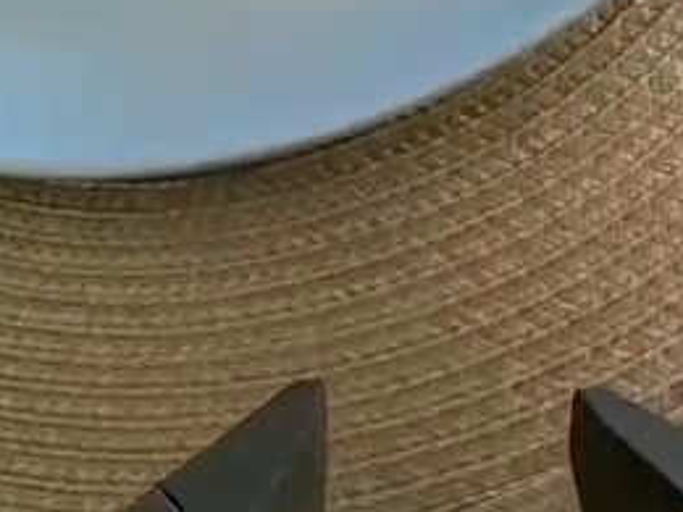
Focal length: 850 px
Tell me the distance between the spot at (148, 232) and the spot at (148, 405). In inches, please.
1.2 inches
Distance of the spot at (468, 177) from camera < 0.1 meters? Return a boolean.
False
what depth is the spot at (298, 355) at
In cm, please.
14.5 centimeters
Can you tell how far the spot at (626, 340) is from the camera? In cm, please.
13.6 centimeters
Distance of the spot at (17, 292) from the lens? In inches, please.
6.2 inches
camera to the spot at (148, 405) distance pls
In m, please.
0.148 meters
